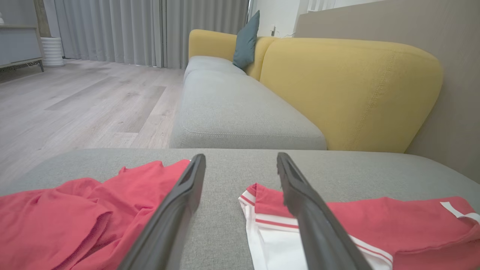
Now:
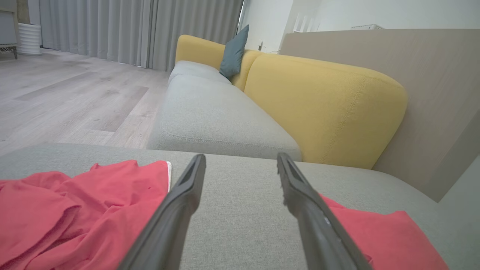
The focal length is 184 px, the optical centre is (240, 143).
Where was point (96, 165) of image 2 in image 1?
[124, 168]
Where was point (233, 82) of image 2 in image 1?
[248, 72]
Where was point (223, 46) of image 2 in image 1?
[235, 36]
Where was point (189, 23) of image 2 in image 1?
[199, 17]
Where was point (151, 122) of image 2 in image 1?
[171, 120]
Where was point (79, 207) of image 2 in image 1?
[111, 213]
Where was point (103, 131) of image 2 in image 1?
[127, 133]
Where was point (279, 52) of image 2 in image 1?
[294, 35]
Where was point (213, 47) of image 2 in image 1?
[224, 38]
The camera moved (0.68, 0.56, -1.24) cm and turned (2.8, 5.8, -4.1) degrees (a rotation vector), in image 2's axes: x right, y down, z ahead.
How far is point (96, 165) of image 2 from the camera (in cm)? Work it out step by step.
Same point in image 1: (124, 168)
Lens distortion: small
Without the rotation = (124, 168) rotated by (-2.8, -5.8, 4.1) degrees = (93, 170)
Disparity in y = 170 - 165 = 5 px, too small to triangulate
Estimated depth ≈ 28.0 cm
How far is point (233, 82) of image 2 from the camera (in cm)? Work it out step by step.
Same point in image 1: (248, 72)
Lens distortion: small
Without the rotation = (248, 72) rotated by (-2.8, -5.8, 4.1) degrees = (234, 82)
Disparity in x = 234 - 233 = 1 px, too small to triangulate
Estimated depth ≈ 186.8 cm
